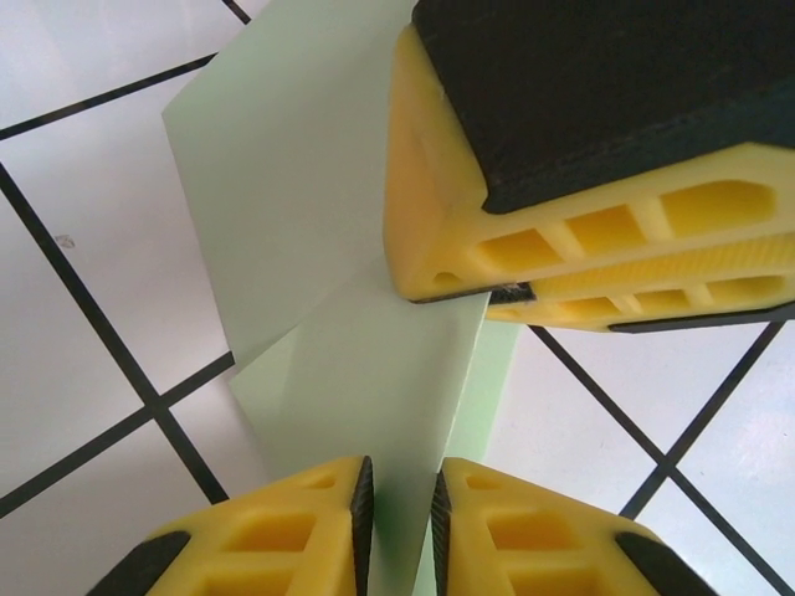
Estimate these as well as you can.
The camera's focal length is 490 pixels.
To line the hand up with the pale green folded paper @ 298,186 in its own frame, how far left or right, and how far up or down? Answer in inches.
Left by 1.3in, up by 1.4in.
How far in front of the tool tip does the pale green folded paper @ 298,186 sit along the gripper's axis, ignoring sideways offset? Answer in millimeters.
Approximately 85mm.
